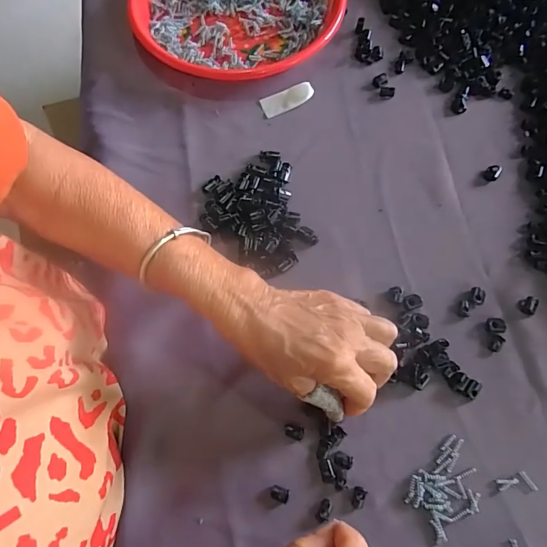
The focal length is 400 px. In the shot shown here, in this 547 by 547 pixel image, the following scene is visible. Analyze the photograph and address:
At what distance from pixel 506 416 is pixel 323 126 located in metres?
0.313

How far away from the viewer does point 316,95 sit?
16.84 inches

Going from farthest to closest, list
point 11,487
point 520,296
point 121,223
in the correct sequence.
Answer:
point 520,296
point 121,223
point 11,487

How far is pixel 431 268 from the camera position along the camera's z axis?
36.2cm

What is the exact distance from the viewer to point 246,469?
30.9cm

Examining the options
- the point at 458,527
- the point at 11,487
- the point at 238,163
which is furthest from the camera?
the point at 238,163

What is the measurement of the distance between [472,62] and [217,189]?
1.014ft

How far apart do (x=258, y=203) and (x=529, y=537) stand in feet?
1.108

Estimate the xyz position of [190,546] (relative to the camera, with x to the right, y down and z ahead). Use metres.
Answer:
(-0.061, 0.203, 0.299)

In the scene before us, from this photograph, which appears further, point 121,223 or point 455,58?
point 455,58

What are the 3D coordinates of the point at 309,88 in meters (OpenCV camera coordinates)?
(0.039, -0.196, 0.426)

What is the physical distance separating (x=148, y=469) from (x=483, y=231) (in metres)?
0.354

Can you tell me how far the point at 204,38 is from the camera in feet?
1.508

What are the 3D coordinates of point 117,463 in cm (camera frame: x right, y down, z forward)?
(-11.5, 14.0, 29.7)

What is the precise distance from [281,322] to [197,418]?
0.115 meters

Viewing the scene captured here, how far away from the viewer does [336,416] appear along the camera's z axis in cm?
30.8

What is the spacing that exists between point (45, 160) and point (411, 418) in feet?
1.056

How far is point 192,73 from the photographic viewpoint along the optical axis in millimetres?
430

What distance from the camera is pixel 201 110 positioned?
43.2 cm

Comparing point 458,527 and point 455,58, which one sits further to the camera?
point 455,58

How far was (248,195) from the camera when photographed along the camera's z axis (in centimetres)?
38.5

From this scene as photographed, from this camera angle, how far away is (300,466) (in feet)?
1.016

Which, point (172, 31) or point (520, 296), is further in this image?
point (172, 31)
